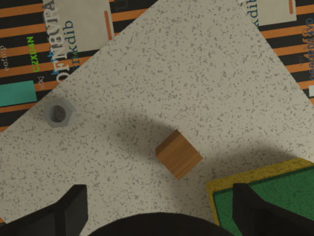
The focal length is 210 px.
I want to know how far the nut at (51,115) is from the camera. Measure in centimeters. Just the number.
21.0
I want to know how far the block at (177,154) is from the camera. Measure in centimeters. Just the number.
19.3
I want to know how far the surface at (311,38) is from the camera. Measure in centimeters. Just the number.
21.7
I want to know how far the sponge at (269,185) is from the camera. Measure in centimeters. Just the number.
19.8
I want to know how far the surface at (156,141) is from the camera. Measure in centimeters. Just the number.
22.3
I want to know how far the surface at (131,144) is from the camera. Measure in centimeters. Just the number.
22.3
